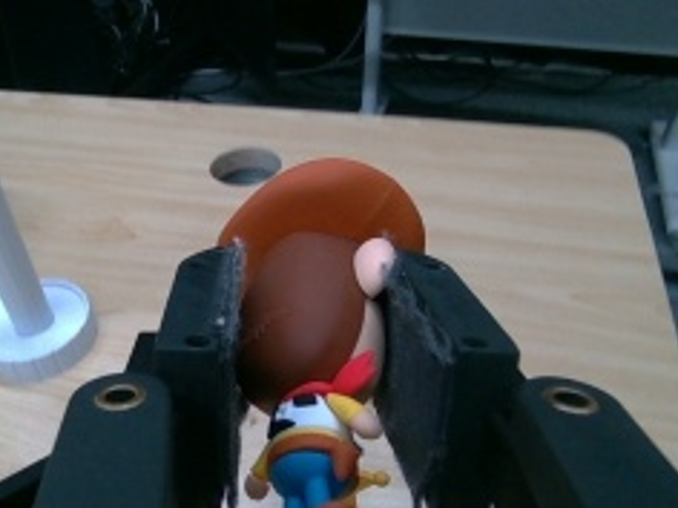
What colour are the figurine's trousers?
The figurine's trousers are blue.
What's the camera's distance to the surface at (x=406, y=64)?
Looks like 2.04 metres.
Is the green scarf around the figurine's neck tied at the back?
The scarf around the figurine's neck is red, not green.
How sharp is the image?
Somewhat soft and low resolution.
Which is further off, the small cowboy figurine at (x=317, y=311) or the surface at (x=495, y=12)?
Looks like the surface at (x=495, y=12).
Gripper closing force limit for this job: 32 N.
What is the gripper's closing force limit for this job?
The closing force limit is 32 N.
